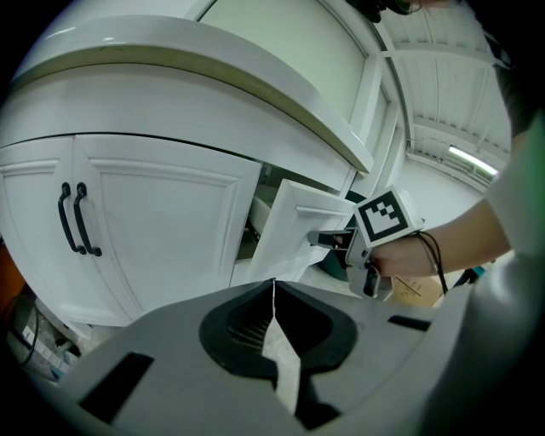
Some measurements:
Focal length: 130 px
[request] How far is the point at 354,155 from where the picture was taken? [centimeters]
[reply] It's roughly 27.8 cm from the lens.
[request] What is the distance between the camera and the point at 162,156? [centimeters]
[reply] Maybe 12.8 cm.
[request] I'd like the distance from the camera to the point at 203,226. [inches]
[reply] About 8.3 in.
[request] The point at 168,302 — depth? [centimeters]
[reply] 23.6 cm from the camera.
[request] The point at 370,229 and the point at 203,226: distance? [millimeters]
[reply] Around 259 mm.
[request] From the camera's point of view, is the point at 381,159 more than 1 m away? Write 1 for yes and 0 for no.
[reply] 1
